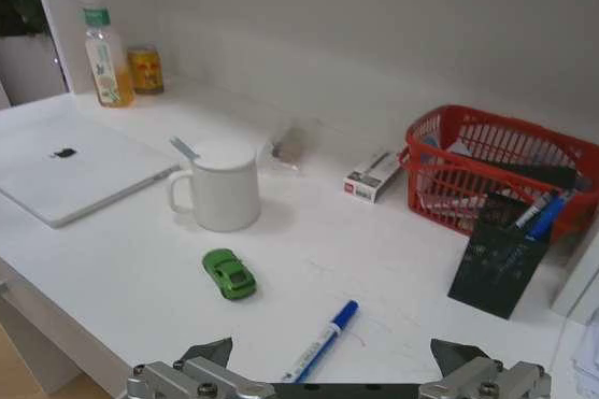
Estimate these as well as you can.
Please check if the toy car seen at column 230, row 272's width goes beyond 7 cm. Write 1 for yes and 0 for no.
0

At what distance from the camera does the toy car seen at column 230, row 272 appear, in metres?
About 0.468 m.

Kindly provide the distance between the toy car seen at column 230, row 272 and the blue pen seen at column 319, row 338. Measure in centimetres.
About 12.4 cm.

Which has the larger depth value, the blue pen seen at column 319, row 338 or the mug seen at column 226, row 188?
I'd go with the mug.

